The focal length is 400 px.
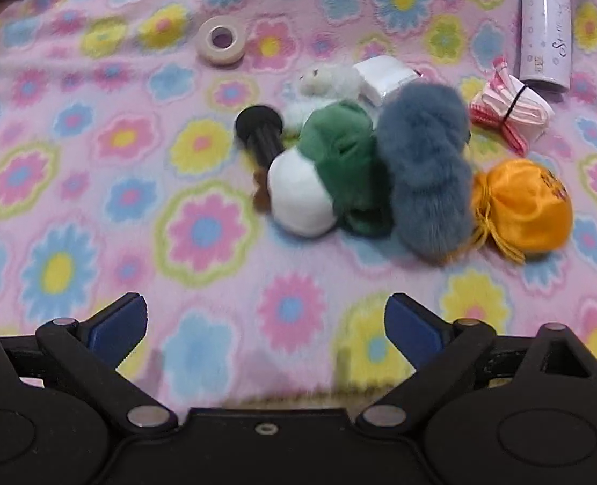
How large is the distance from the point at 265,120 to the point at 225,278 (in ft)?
0.409

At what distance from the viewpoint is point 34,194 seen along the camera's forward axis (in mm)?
262

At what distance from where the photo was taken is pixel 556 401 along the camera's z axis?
0.195ft

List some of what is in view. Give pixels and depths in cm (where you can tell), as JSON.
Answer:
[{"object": "black band", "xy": [510, 108]}, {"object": "black cylinder", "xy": [262, 134], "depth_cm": 28.7}, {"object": "lilac bottle", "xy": [544, 22], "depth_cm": 33.2}, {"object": "fluffy blue-grey scrunchie", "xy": [423, 167], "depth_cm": 20.0}, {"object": "flowered pink blanket", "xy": [50, 188], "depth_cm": 26.6}, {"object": "tape roll", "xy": [222, 41], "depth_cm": 36.6}]

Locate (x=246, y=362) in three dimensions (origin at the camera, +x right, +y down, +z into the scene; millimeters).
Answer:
(-28, 67, 215)

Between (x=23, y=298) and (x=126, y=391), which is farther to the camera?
(x=23, y=298)

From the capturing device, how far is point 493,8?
1.175 ft

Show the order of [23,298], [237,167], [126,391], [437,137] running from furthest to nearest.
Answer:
1. [237,167]
2. [23,298]
3. [437,137]
4. [126,391]

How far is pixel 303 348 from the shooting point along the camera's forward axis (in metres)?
0.219

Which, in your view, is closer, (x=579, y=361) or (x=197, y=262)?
(x=579, y=361)

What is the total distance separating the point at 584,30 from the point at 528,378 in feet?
1.614

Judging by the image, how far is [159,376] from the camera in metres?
0.212

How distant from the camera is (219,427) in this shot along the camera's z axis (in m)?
0.060

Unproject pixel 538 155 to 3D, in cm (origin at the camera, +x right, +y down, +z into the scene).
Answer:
(22.7, -7.5, 32.1)

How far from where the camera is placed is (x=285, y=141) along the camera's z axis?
0.311 m

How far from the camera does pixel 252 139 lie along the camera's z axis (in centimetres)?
29.0

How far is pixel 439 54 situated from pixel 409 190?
271 millimetres

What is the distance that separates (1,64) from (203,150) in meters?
0.246
